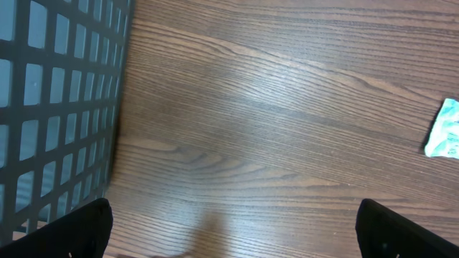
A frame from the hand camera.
What lateral offset do the fingertips have to make up to be aligned with the pale green packet at pixel (442, 146)?
[A] right by 32 centimeters [B] left by 32 centimeters
Answer: [A] right by 32 centimeters
How far ahead, along the approach direction, is the pale green packet at pixel (442, 146) from the gripper fingers?
[A] 45 centimeters [B] 12 centimeters [C] 23 centimeters [D] 89 centimeters
Answer: [C] 23 centimeters
